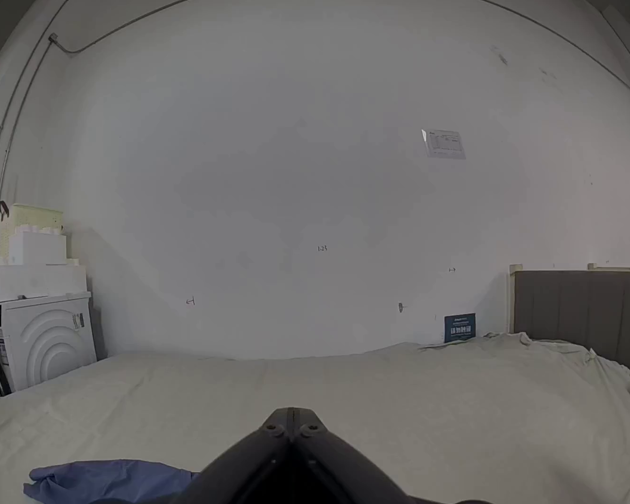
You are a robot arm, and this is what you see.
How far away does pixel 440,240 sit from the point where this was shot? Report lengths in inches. about 46.3 inches
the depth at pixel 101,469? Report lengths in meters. about 0.260 meters
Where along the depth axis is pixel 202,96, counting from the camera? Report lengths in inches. about 49.8 inches
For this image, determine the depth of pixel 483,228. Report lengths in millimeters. about 1179 millimeters
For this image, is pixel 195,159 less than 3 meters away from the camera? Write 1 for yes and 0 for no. 1
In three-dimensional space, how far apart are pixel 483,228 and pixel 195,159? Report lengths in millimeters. about 1469 millimeters
